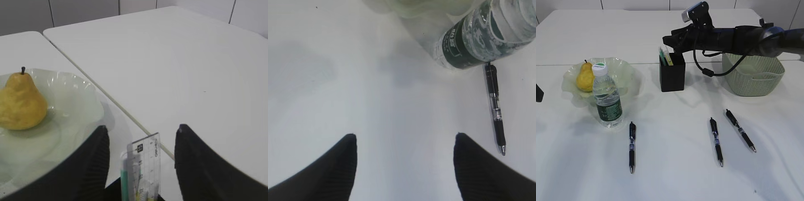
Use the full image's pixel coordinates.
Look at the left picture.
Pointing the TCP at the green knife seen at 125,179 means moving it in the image down.
